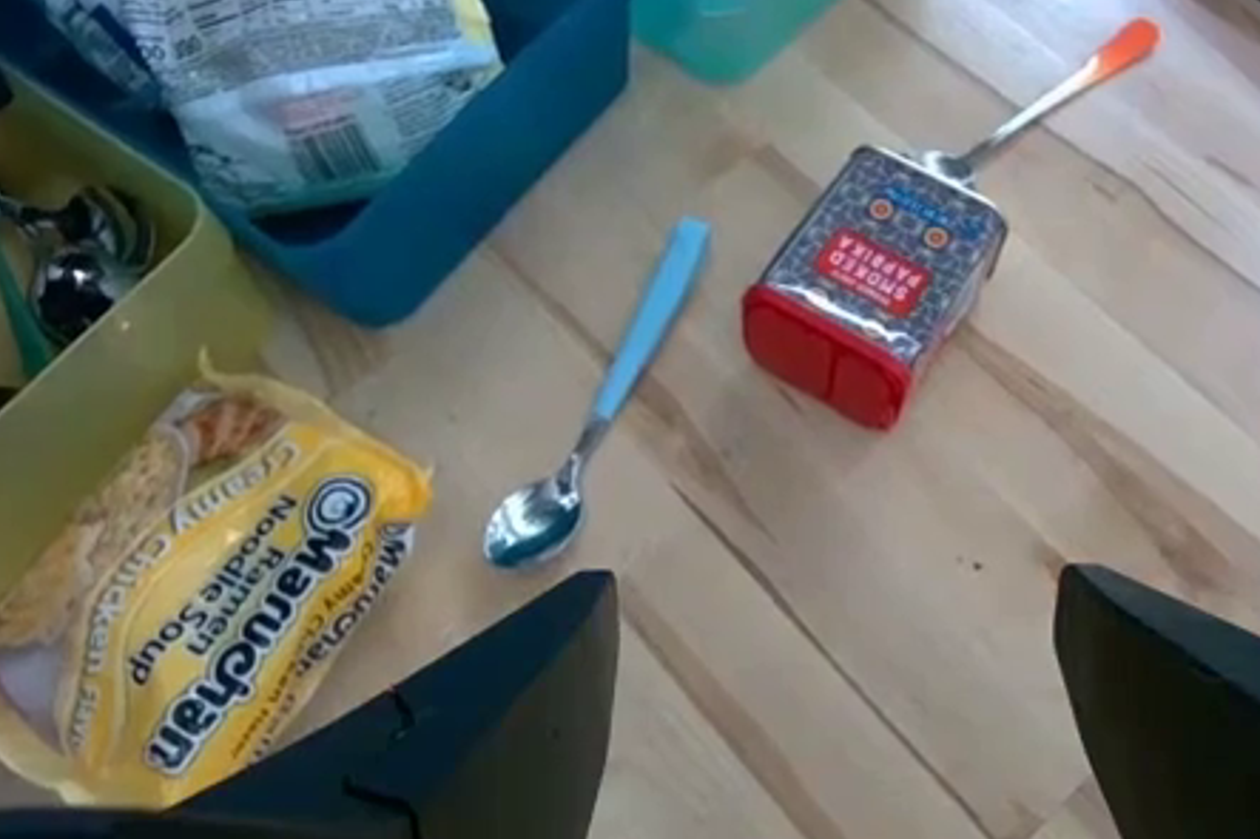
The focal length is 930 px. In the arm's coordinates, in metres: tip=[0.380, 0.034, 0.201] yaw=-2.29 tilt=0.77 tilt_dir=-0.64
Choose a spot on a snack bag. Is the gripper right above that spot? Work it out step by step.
Snack bag: at (143, 661)
Going straight down, the gripper lands at: (852, 770)
Offset right in the image ≈ -0.209 m
Offset up in the image ≈ 0.027 m
Image right, in the arm's axes = (cos(yaw), sin(yaw)) = (cos(-2.29), sin(-2.29)) = (-0.659, -0.752)
Image up, in the arm's axes = (-sin(yaw), cos(yaw)) = (0.752, -0.659)
Move = offset right × image right + offset up × image up = -0.209 × (-0.659, -0.752) + 0.027 × (0.752, -0.659) = (0.158, 0.139) m
Goal = tip + move = (0.380, 0.034) + (0.158, 0.139) = (0.538, 0.173) m
Length of the move = √(0.158² + 0.139²) = 0.210 m
Lined up (within 0.02 m)? 0.210 ≥ 0.02, so no
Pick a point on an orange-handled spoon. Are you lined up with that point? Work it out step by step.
Orange-handled spoon: at (1124, 52)
Going straight down, the gripper lands at: (852, 770)
Offset right in the image ≈ 0.135 m
Offset up in the image ≈ 0.309 m
Image right, in the arm's axes = (cos(yaw), sin(yaw)) = (cos(-2.29), sin(-2.29)) = (-0.659, -0.752)
Image up, in the arm's axes = (-sin(yaw), cos(yaw)) = (0.752, -0.659)
Move = offset right × image right + offset up × image up = 0.135 × (-0.659, -0.752) + 0.309 × (0.752, -0.659) = (0.143, -0.305) m
Goal = tip + move = (0.380, 0.034) + (0.143, -0.305) = (0.523, -0.271) m
Length of the move = √(0.143² + (-0.305)²) = 0.337 m
Lined up (within 0.02 m)? 0.337 ≥ 0.02, so no
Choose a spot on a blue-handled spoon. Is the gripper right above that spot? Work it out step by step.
Blue-handled spoon: at (536, 521)
Going straight down, the gripper lands at: (852, 770)
Offset right in the image ≈ -0.107 m
Offset up in the image ≈ 0.081 m
Image right, in the arm's axes = (cos(yaw), sin(yaw)) = (cos(-2.29), sin(-2.29)) = (-0.659, -0.752)
Image up, in the arm's axes = (-sin(yaw), cos(yaw)) = (0.752, -0.659)
Move = offset right × image right + offset up × image up = -0.107 × (-0.659, -0.752) + 0.081 × (0.752, -0.659) = (0.131, 0.027) m
Goal = tip + move = (0.380, 0.034) + (0.131, 0.027) = (0.511, 0.061) m
Length of the move = √(0.131² + 0.027²) = 0.134 m
Lined up (within 0.02 m)? 0.134 ≥ 0.02, so no
